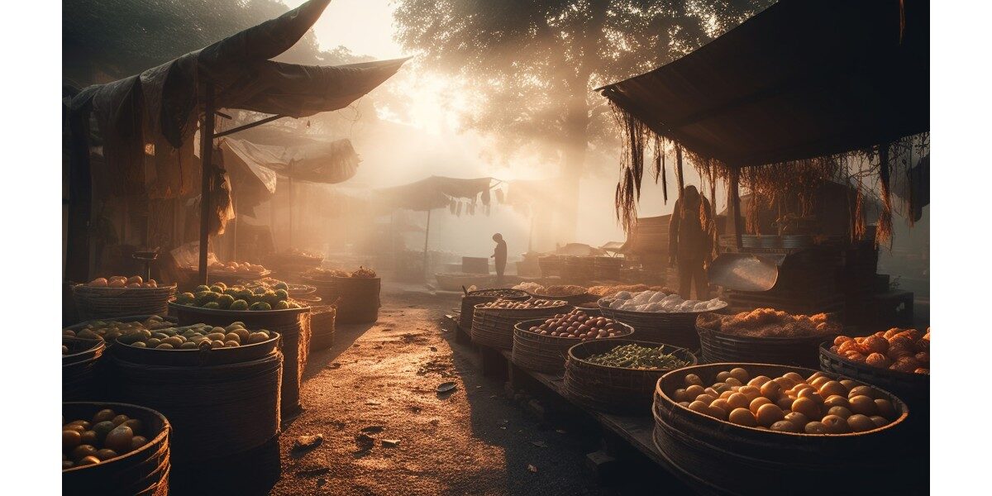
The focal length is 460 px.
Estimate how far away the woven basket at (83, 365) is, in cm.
277.7
